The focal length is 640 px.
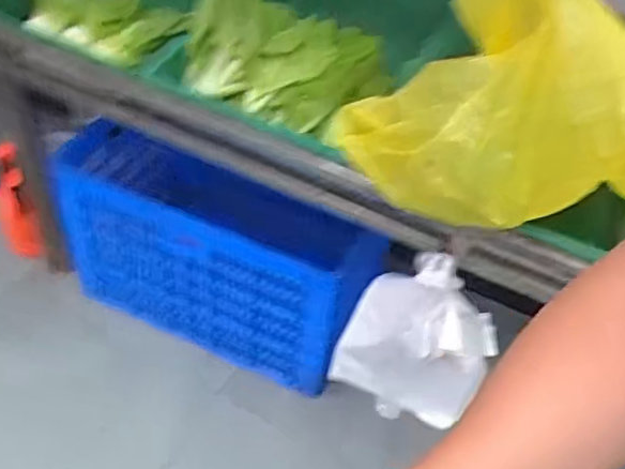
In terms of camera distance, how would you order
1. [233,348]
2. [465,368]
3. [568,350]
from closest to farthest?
[568,350]
[465,368]
[233,348]

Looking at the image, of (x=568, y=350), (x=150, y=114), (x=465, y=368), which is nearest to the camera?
(x=568, y=350)

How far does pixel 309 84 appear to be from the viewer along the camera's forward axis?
0.880m

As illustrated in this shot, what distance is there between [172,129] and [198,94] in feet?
0.260

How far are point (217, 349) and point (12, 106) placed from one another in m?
0.748

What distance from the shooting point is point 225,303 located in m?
1.291

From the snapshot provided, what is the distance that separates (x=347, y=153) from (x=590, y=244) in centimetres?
31.5

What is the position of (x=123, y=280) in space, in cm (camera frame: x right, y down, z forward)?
(-41.4, 10.0, 139.2)

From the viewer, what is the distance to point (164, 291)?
1342 mm

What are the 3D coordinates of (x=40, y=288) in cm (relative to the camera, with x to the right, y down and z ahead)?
(-67.3, 13.4, 156.4)

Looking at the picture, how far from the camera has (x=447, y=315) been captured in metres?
0.838

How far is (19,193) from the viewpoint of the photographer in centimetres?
149.6

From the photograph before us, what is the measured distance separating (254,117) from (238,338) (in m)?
0.584

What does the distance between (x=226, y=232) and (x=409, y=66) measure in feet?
1.456

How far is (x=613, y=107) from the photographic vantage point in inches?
23.75

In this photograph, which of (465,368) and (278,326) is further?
(278,326)

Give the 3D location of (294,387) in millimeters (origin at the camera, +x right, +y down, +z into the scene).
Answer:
(-36, 314, 1311)

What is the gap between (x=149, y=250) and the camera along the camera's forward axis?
51.63 inches

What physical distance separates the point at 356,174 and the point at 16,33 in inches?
24.41

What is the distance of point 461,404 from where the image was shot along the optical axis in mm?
897

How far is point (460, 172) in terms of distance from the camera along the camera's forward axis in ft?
2.268

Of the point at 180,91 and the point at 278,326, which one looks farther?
the point at 278,326
